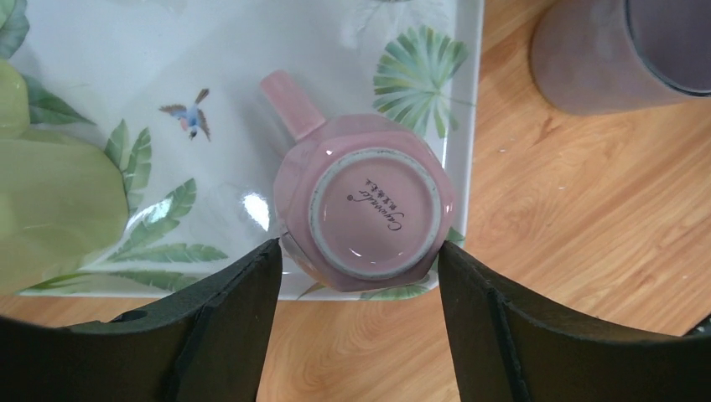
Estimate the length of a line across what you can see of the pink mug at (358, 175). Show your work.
Actual span: about 6.2 cm
Edges: (274, 186), (440, 166)
Span in the image = sqrt((440 - 274)^2 + (186 - 166)^2) = 167 px
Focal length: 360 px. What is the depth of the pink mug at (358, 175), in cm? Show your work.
Depth = focal length * actual span / span in the image = 360 * 6.2 / 167 = 13.4 cm
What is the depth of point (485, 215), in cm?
25.7
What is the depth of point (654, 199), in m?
0.273
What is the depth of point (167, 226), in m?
0.226
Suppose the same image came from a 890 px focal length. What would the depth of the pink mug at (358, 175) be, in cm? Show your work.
Depth = focal length * actual span / span in the image = 890 * 6.2 / 167 = 33.0 cm
